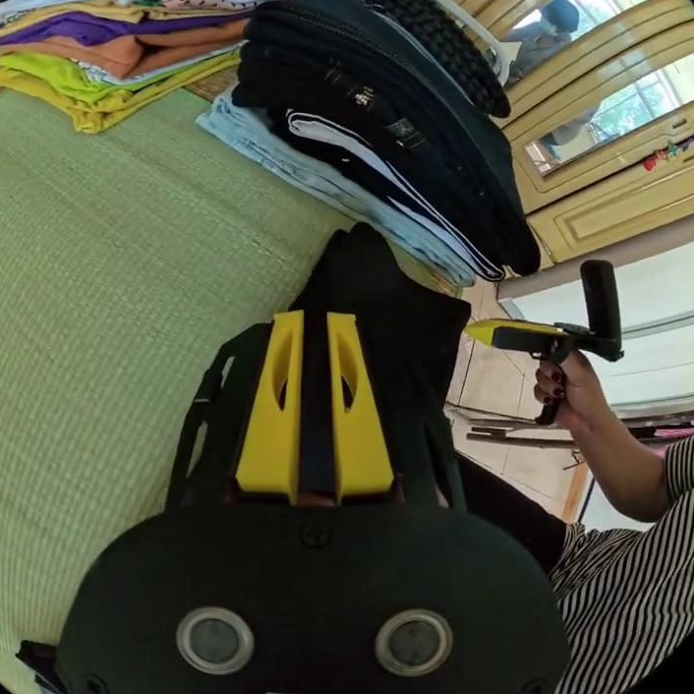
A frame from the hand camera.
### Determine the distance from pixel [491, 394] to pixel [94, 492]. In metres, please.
1.884

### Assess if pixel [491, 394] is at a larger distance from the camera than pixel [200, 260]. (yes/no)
Yes

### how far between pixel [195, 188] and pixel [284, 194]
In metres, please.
0.122

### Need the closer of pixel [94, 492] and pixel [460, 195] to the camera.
pixel [94, 492]

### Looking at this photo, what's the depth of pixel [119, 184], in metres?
0.224

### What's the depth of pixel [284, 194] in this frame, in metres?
0.340

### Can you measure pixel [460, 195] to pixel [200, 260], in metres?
0.332

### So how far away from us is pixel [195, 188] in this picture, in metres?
0.276

